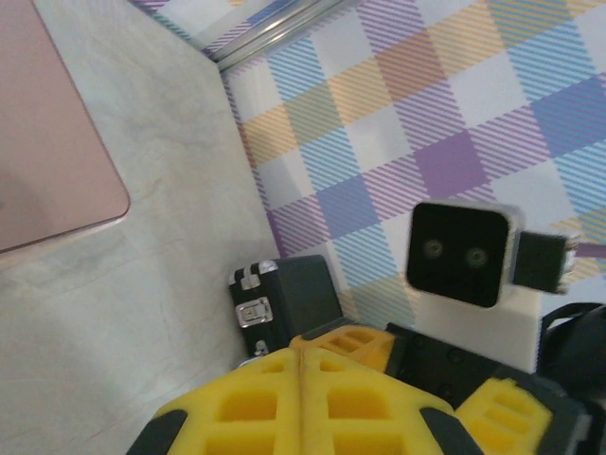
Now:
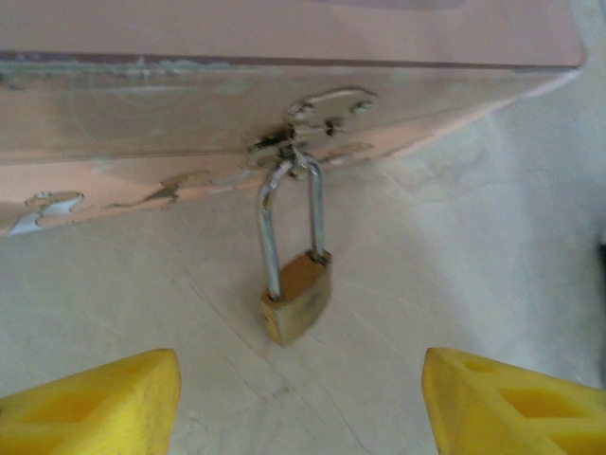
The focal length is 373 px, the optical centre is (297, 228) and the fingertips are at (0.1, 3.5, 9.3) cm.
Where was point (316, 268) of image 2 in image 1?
out of view
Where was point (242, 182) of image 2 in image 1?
out of view
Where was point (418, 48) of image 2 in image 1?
out of view
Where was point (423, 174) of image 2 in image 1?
[59, 269]
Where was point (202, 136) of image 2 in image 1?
out of view
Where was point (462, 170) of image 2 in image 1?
[101, 257]
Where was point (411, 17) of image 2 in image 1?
out of view
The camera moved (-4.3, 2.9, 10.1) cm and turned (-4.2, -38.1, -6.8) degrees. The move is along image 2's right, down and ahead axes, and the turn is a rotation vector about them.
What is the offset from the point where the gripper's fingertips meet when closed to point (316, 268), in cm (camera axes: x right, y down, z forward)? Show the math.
Match in image 1: out of view, so can't triangulate
Depth by eye ≈ 12.9 cm
Right of the camera = (x − centre x) × depth / focal length = (316 − 297) × 12.9 / 373 = 0.7 cm
Down from the camera = (y − centre y) × depth / focal length = (268 − 228) × 12.9 / 373 = 1.4 cm
From the fingertips = (right, down, depth) − fingertips = (0.7, 1.4, 12.9) − (0.1, 3.5, 9.3) = (0.6, -2.1, 3.6) cm
Would closing now pinch that exact spot? no
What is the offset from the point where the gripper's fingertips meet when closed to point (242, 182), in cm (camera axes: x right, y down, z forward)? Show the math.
Match in image 1: out of view, so can't triangulate
Depth by eye ≈ 13.4 cm
Right of the camera = (x − centre x) × depth / focal length = (242 − 297) × 13.4 / 373 = -2.0 cm
Down from the camera = (y − centre y) × depth / focal length = (182 − 228) × 13.4 / 373 = -1.7 cm
From the fingertips = (right, down, depth) − fingertips = (-2.0, -1.7, 13.4) − (0.1, 3.5, 9.3) = (-2.1, -5.2, 4.1) cm
Would closing now pinch that exact spot? no
